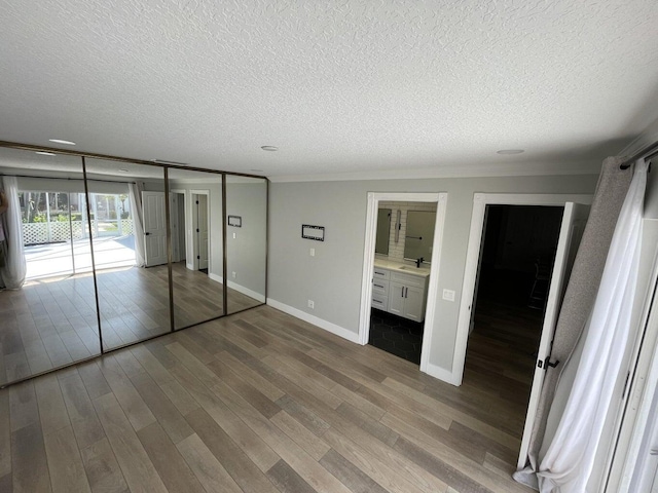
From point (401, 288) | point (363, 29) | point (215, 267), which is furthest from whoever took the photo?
point (215, 267)

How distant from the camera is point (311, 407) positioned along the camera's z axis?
8.51 ft

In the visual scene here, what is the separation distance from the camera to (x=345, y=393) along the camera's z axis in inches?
110

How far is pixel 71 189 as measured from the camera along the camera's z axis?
2955mm

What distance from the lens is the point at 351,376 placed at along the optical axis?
3.09m

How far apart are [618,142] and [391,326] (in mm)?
3417

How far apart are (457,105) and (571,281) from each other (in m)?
1.44

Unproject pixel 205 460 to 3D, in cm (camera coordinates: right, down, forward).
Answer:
(-91, 157, 202)

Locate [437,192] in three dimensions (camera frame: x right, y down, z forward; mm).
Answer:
(1179, -587, 2994)

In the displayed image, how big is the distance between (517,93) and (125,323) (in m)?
4.99

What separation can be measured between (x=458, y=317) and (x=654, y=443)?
1.67 meters

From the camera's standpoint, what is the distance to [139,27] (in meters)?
0.72

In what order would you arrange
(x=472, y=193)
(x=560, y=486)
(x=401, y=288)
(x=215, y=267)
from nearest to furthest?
1. (x=560, y=486)
2. (x=472, y=193)
3. (x=401, y=288)
4. (x=215, y=267)

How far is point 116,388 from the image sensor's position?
8.89 ft

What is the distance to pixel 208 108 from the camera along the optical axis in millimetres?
1341

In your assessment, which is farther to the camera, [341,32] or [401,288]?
[401,288]

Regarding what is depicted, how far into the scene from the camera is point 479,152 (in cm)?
210

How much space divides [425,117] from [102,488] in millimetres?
2974

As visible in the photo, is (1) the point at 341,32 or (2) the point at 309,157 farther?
(2) the point at 309,157

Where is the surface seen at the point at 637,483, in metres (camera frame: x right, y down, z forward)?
(1.56, 1.20, 1.40)

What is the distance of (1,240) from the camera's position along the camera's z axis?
282 cm

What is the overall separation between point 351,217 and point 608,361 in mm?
2732

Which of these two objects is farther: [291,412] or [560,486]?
[291,412]
